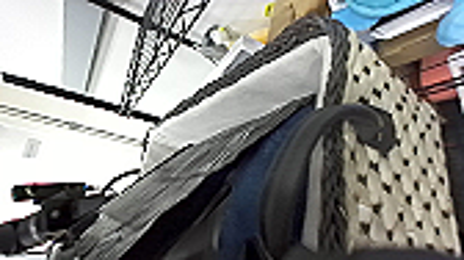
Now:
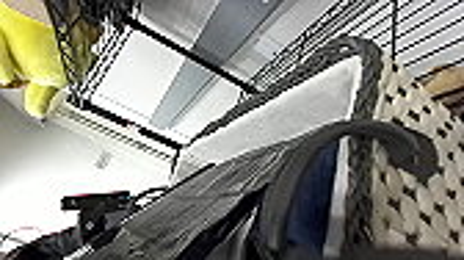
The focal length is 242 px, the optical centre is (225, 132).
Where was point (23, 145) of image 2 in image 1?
out of view
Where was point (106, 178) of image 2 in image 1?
[39, 167]
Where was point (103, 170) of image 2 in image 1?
[34, 159]
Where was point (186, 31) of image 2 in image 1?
out of view
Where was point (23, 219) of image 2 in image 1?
out of view
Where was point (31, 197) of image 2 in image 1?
out of view
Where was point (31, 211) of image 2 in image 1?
out of view
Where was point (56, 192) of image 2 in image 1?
out of view
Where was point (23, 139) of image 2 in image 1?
out of view
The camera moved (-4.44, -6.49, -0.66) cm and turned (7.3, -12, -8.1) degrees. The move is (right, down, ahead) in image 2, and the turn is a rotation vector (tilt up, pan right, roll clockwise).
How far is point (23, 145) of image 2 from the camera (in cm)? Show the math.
In image 1: out of view, so can't triangulate
Depth by eye: about 254.3 cm
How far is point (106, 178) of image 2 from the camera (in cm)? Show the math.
In image 1: (39, 167)
Lens distortion: small
With the camera's turn undone = (39, 167) rotated by (-7.3, 12, 8.1) degrees = (102, 172)
Disparity in y = 172 - 178 = -6 px, too small to triangulate
Depth by eye: about 274.1 cm
